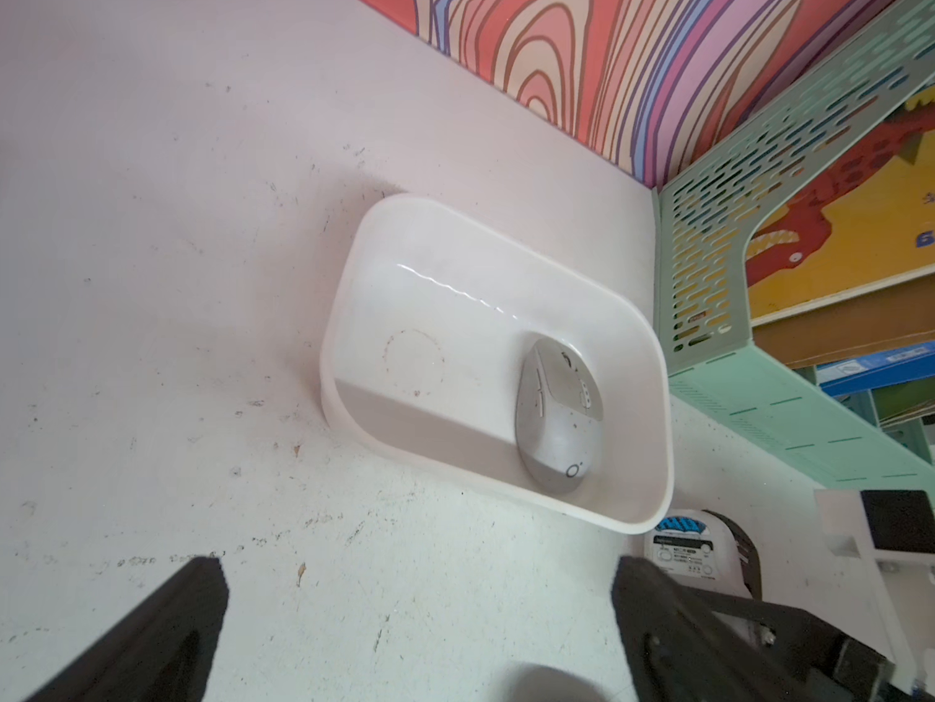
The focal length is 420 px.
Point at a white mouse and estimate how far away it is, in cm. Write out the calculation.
Pixel: (561, 410)
Opposite edges: (515, 415), (602, 415)
Span in pixels = 602 − 515 = 87 px
Real span ≈ 6.1 cm
Depth = focal length × real span / span in pixels = 420 × 6.1 / 87 = 29.4 cm
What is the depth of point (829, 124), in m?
0.345
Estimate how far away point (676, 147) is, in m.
0.503
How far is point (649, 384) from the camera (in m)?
0.316
